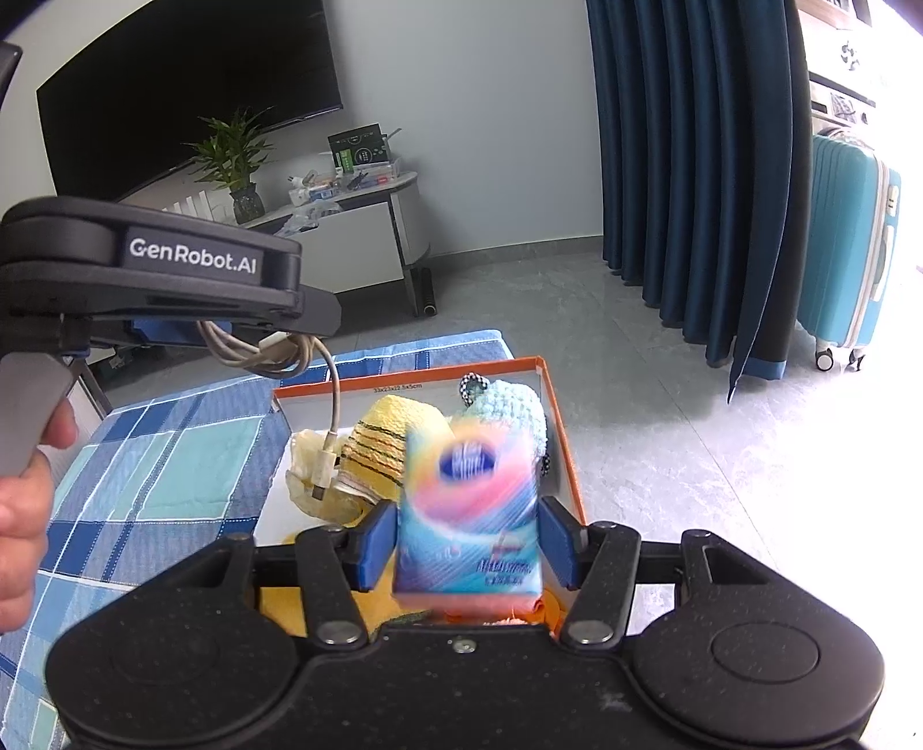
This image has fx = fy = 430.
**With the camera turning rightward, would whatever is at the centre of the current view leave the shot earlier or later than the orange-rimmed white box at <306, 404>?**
later

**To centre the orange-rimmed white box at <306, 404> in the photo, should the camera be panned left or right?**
left

